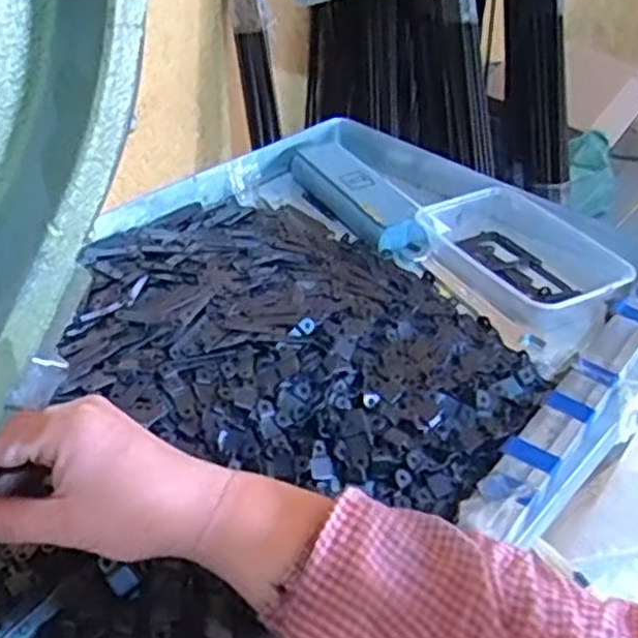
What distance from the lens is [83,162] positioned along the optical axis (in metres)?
0.239

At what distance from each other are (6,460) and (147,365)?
0.550 ft

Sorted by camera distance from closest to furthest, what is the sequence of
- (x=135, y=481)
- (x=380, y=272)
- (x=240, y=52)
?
(x=135, y=481), (x=380, y=272), (x=240, y=52)

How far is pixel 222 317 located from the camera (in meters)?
0.567

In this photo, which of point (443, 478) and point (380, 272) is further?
point (380, 272)

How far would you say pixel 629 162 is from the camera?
2.458 meters

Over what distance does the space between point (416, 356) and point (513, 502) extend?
0.143m

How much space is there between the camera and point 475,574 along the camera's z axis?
360 mm

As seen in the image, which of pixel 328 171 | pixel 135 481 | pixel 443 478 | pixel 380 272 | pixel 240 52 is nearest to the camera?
pixel 135 481

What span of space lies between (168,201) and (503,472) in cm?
37.4

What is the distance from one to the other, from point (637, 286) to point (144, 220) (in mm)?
410

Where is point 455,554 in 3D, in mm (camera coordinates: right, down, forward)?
(63, 109, 372)

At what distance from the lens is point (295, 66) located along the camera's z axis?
1.837m

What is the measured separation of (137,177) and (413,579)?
1396 millimetres

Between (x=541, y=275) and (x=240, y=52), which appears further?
(x=240, y=52)

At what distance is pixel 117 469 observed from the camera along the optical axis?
14.05 inches

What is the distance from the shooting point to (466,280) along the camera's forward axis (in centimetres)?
65.4

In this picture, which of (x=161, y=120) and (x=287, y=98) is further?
(x=287, y=98)

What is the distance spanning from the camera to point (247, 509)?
366 millimetres

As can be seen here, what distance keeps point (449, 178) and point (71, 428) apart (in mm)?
511

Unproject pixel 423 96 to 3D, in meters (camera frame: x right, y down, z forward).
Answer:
(0.216, -0.464, 1.642)

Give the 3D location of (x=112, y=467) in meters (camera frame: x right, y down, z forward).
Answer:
(-0.095, 0.068, 0.357)

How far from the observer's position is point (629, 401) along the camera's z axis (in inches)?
22.48
